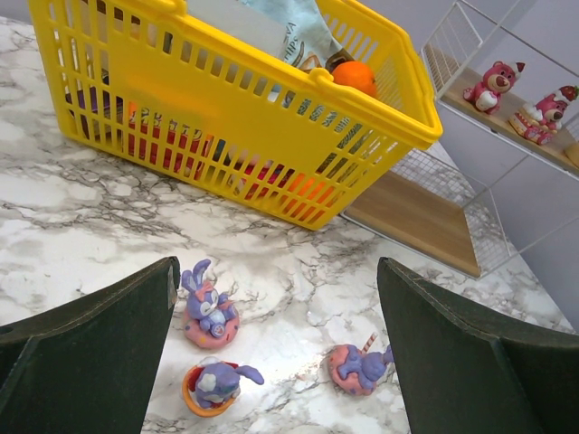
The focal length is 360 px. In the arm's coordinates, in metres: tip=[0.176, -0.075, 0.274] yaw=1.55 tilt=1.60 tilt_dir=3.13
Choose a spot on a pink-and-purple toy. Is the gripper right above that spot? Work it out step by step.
Pink-and-purple toy: pixel (212, 316)
Where the gripper would land: (170, 413)
Offset right in the picture ≈ 0.018 m
Offset up in the picture ≈ 0.088 m
Picture right, in the arm's axes = (cos(yaw), sin(yaw)) = (cos(1.55), sin(1.55)) = (0.021, 1.000)
Picture up, in the arm's axes = (-sin(yaw), cos(yaw)) = (-1.000, 0.021)
Move = offset right × picture right + offset up × picture up = 0.018 × (0.021, 1.000) + 0.088 × (-1.000, 0.021) = (-0.088, 0.020) m
Target = tip + move = (0.176, -0.075) + (-0.088, 0.020) = (0.088, -0.055) m
Distance to move = √((-0.088)² + 0.020²) = 0.090 m
Lined up (within 0.02 m)? 0.090 ≥ 0.02, so no
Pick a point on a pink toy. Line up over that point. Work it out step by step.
Pink toy: pixel (499, 79)
Where the gripper would land: (170, 413)
Offset right in the picture ≈ 0.274 m
Offset up in the picture ≈ 0.335 m
Picture right, in the arm's axes = (cos(yaw), sin(yaw)) = (cos(1.55), sin(1.55)) = (0.021, 1.000)
Picture up, in the arm's axes = (-sin(yaw), cos(yaw)) = (-1.000, 0.021)
Move = offset right × picture right + offset up × picture up = 0.274 × (0.021, 1.000) + 0.335 × (-1.000, 0.021) = (-0.329, 0.281) m
Target = tip + move = (0.176, -0.075) + (-0.329, 0.281) = (-0.153, 0.206) m
Distance to move = √((-0.329)² + 0.281²) = 0.433 m
Lined up already (within 0.02 m)? 0.433 ≥ 0.02, so no
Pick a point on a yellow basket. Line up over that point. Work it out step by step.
Yellow basket: pixel (258, 131)
Where the gripper would land: (170, 413)
Offset right in the picture ≈ 0.016 m
Offset up in the picture ≈ 0.262 m
Picture right, in the arm's axes = (cos(yaw), sin(yaw)) = (cos(1.55), sin(1.55)) = (0.021, 1.000)
Picture up, in the arm's axes = (-sin(yaw), cos(yaw)) = (-1.000, 0.021)
Move = offset right × picture right + offset up × picture up = 0.016 × (0.021, 1.000) + 0.262 × (-1.000, 0.021) = (-0.262, 0.022) m
Target = tip + move = (0.176, -0.075) + (-0.262, 0.022) = (-0.086, -0.053) m
Distance to move = √((-0.262)² + 0.022²) = 0.263 m
Lined up already (within 0.02 m)? 0.263 ≥ 0.02, so no
